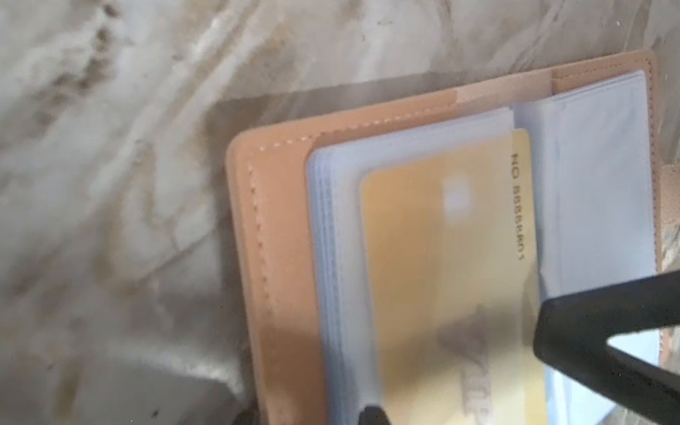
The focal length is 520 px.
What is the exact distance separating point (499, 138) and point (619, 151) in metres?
0.062

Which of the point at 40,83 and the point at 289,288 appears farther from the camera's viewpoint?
the point at 289,288

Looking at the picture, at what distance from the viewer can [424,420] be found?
0.382 ft

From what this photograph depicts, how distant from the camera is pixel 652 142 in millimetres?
176

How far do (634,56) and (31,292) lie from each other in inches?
7.14

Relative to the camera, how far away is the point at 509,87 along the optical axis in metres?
0.134

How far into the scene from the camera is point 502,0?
13.6 centimetres

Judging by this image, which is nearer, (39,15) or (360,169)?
(39,15)

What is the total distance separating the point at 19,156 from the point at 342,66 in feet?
0.200

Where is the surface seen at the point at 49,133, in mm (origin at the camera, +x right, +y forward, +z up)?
(-43, 74, 11)

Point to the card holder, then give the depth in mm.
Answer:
[266, 222], 92 mm

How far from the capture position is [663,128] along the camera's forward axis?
0.202 meters

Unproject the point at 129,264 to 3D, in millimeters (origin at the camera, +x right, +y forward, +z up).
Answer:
(-34, 84, -8)

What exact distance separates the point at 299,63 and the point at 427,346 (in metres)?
0.061

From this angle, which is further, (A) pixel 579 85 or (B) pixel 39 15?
(A) pixel 579 85

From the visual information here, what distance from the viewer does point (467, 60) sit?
0.129 m

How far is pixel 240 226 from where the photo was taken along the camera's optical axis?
90 mm

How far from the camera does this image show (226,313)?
96mm
